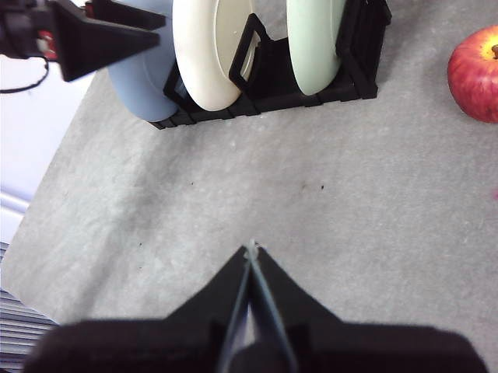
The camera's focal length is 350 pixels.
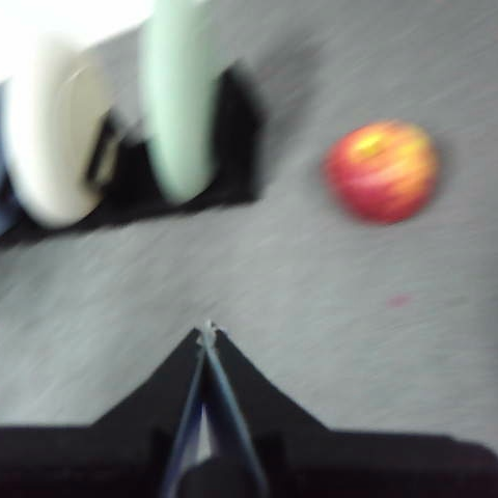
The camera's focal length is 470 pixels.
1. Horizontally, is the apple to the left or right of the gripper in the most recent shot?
Right
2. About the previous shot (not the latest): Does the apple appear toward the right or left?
Right
